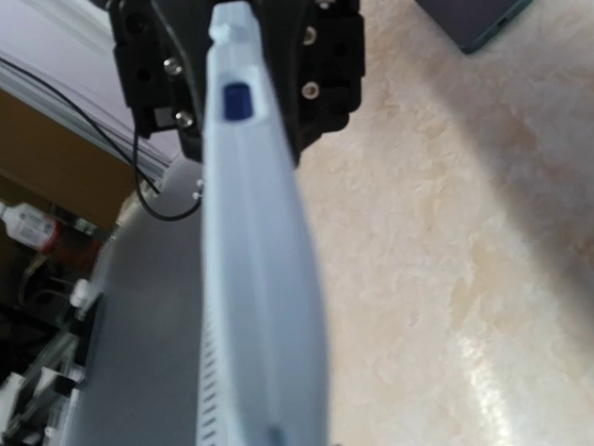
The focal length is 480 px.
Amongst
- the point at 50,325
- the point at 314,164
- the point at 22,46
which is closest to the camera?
the point at 314,164

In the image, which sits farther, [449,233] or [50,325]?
[50,325]

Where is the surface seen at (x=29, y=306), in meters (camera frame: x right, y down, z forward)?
(-2.124, 0.666, 3.486)

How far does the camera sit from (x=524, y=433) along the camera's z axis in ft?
0.597

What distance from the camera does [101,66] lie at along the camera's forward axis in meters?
0.708

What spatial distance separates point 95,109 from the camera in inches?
29.80

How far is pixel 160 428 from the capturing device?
16.22 inches

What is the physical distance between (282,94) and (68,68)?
0.702 metres

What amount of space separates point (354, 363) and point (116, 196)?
158.0cm

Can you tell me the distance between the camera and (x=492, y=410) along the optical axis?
0.199 metres

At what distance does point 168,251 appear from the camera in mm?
618

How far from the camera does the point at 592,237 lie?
200mm

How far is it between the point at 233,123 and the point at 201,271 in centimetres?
44.6

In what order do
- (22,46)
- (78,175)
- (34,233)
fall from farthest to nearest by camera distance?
1. (78,175)
2. (34,233)
3. (22,46)

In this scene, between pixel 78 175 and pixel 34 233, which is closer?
pixel 34 233

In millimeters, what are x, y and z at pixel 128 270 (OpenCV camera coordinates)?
(-263, 73, 723)

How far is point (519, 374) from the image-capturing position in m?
0.198

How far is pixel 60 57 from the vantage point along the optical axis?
2.259 feet

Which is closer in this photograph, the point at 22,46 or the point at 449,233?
the point at 449,233

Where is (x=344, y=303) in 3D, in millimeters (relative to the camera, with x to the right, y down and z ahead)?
(31, 53, 314)

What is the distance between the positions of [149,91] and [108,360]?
0.514m

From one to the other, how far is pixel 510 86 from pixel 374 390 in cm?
20.5

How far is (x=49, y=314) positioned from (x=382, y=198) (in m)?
3.882
